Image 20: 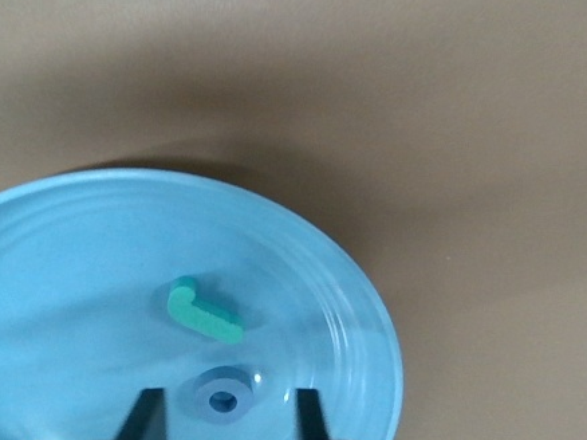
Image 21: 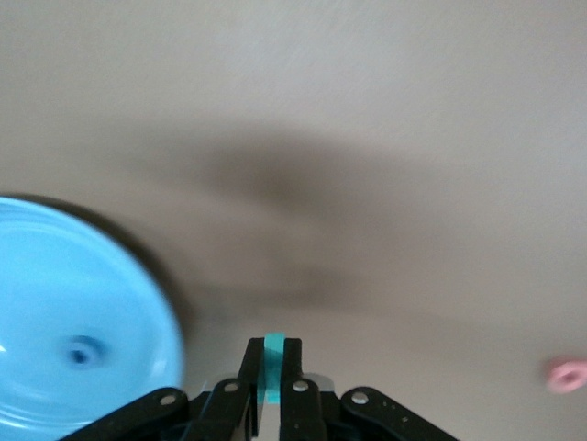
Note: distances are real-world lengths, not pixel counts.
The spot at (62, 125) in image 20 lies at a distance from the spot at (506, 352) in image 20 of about 21 cm.
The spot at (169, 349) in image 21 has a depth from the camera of 23 cm.
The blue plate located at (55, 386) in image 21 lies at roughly 26 cm from the camera.
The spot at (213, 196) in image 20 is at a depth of 17 cm.
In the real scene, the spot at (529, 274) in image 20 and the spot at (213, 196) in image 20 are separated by 14 cm, point to point.
